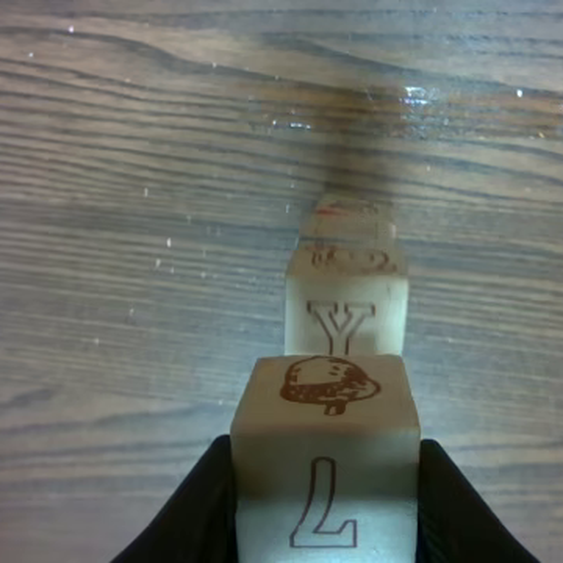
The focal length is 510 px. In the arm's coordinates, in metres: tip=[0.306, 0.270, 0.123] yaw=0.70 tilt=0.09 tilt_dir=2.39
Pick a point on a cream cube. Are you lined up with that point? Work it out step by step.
Cream cube: at (322, 415)
Where the gripper would land: (343, 465)
Error right in the picture ≈ -0.003 m
Error up in the picture ≈ 0.015 m
Picture right, in the arm's axes = (cos(yaw), sin(yaw)) = (cos(0.70), sin(0.70)) = (0.765, 0.644)
Picture up, in the arm's axes = (-sin(yaw), cos(yaw)) = (-0.644, 0.765)
Move = error right × picture right + error up × picture up = -0.003 × (0.765, 0.644) + 0.015 × (-0.644, 0.765) = (-0.012, 0.010) m
New position = tip + move = (0.306, 0.270) + (-0.012, 0.010) = (0.294, 0.280) m
Distance to move = √((-0.012)² + 0.010²) = 0.016 m
Lined up (within 0.02 m)? 0.016 < 0.02, so yes
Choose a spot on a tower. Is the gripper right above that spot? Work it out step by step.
Tower: at (347, 305)
Where the gripper would land: (343, 465)
Error right in the picture ≈ 0.001 m
Error up in the picture ≈ 0.016 m
Picture right, in the arm's axes = (cos(yaw), sin(yaw)) = (cos(0.70), sin(0.70)) = (0.765, 0.644)
Picture up, in the arm's axes = (-sin(yaw), cos(yaw)) = (-0.644, 0.765)
Move = error right × picture right + error up × picture up = 0.001 × (0.765, 0.644) + 0.016 × (-0.644, 0.765) = (-0.010, 0.013) m
New position = tip + move = (0.306, 0.270) + (-0.010, 0.013) = (0.296, 0.283) m
Distance to move = √((-0.010)² + 0.013²) = 0.016 m
Lined up (within 0.02 m)? 0.016 < 0.02, so yes
